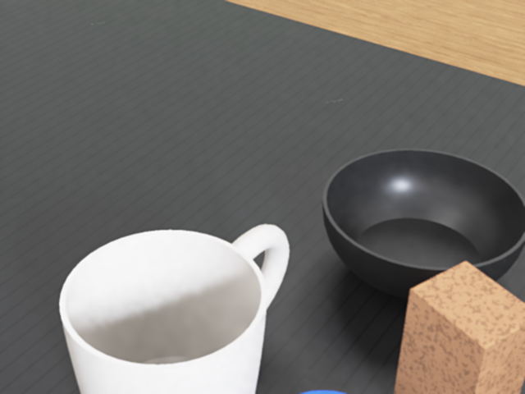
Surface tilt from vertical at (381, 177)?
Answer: 20 deg.
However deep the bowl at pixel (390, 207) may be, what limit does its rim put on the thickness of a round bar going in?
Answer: 0.091 m.
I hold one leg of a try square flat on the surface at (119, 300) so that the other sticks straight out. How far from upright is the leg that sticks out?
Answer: 85 deg.
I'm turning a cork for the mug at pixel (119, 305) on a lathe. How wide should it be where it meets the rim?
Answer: 0.068 m.
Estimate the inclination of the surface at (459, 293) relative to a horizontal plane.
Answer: 0 deg.
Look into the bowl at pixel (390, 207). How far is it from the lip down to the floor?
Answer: 0.031 m.
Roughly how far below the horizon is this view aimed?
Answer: 35 deg.
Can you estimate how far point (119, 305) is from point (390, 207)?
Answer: 0.162 m.
